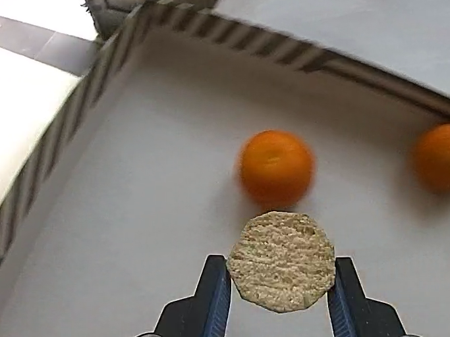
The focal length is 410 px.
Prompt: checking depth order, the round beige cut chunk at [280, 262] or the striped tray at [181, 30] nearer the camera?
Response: Closer: the round beige cut chunk

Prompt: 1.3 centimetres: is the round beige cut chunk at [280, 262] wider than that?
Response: yes

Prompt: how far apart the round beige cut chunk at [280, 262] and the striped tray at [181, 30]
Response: Looks like 14.3 centimetres.

